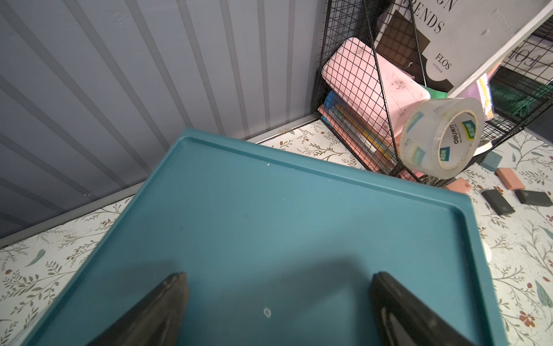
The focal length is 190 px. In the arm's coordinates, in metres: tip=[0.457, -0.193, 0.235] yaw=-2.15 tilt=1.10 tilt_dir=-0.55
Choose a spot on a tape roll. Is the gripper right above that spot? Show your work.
Tape roll: pixel (444, 125)
Going straight down, the gripper lands at: (276, 282)
Gap right in the picture: about 0.220 m
Gap up in the picture: about 0.182 m
Picture right, in the arm's axes = (cos(yaw), sin(yaw)) = (cos(-2.15), sin(-2.15)) = (-0.547, -0.837)
Picture up, in the arm's axes = (-sin(yaw), cos(yaw)) = (0.837, -0.547)
Move = gap right * picture right + gap up * picture up = 0.220 * (-0.547, -0.837) + 0.182 * (0.837, -0.547) = (0.032, -0.284) m
New position = tip + move = (0.457, -0.193) + (0.032, -0.284) = (0.489, -0.477) m
Distance to move = sqrt(0.032^2 + (-0.284)^2) = 0.286 m
Lined up (within 0.02 m)? 0.286 >= 0.02, so no
